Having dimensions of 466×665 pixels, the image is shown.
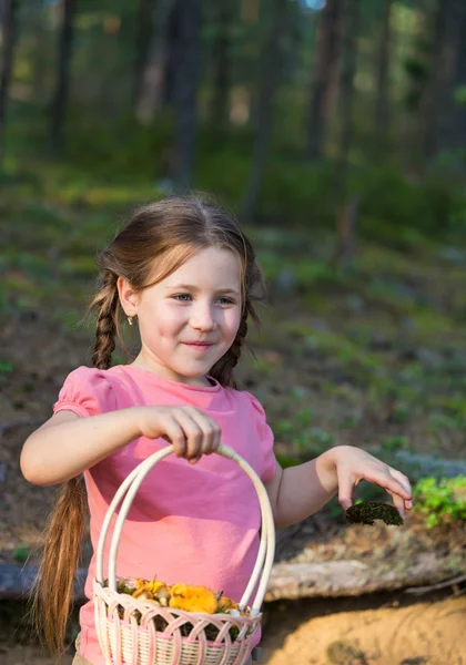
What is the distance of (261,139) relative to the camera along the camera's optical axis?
52.0 feet

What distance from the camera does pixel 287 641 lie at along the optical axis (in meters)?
4.39

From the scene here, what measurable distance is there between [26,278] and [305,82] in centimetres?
3000

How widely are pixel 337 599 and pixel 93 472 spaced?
2480mm

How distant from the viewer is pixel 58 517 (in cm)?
260

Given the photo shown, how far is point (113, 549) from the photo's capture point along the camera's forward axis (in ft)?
6.78

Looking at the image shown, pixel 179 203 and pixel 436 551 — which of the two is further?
pixel 436 551

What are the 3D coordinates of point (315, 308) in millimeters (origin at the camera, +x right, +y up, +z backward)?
(1063, 307, -11344)

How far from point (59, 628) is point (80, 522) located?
1.12ft

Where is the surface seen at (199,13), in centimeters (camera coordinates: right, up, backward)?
(-57, 533, -1473)

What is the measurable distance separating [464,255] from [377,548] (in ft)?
41.4

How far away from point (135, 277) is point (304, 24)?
137 ft

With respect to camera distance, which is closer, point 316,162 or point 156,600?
point 156,600

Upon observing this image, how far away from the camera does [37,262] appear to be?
1020 cm

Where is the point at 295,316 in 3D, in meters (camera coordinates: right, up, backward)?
(0.77, 0.20, -10.83)

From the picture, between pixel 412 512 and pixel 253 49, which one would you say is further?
pixel 253 49

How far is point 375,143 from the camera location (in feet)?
99.5

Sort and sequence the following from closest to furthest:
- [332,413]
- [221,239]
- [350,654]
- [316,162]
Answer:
[221,239] < [350,654] < [332,413] < [316,162]

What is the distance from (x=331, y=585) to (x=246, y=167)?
1605 cm

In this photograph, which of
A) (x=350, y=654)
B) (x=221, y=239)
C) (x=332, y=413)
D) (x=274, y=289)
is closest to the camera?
(x=221, y=239)

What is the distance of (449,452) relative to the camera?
6746mm

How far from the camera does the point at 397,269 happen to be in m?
14.3

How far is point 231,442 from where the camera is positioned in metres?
2.51
